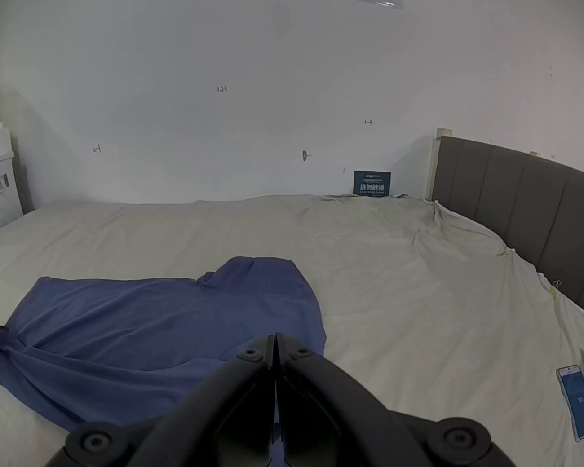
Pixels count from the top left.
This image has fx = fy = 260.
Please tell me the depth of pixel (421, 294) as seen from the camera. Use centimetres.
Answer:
Somewhere near 46.2 cm.
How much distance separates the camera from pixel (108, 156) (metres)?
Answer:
I'd estimate 0.961 m.
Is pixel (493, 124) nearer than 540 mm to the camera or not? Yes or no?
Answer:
No.
